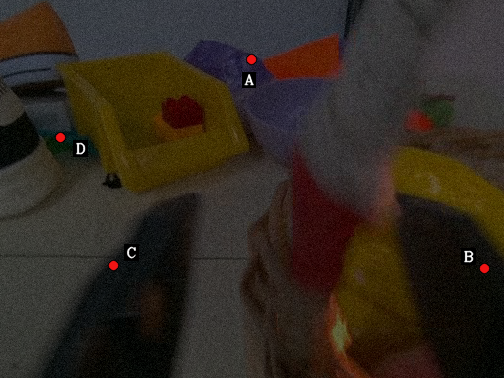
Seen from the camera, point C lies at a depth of 2.7 in.
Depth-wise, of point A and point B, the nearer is point B.
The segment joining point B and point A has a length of 16.0 in.
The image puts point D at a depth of 15.7 in.
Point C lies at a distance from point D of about 15.0 in.
